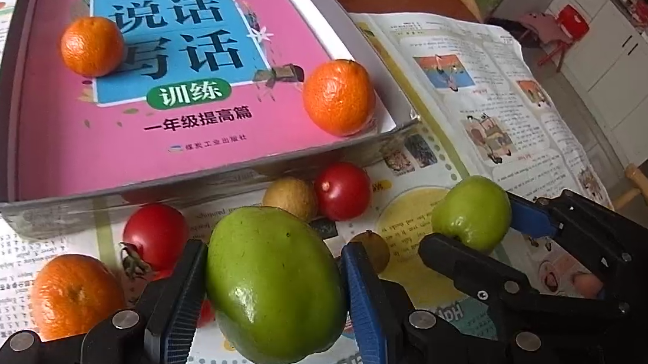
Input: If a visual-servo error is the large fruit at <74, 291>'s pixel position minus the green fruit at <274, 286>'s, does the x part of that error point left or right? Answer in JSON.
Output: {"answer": "left"}
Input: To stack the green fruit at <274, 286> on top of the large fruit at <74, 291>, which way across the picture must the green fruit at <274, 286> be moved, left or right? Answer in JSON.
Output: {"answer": "left"}
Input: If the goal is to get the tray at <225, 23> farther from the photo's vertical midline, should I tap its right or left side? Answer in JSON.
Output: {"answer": "right"}
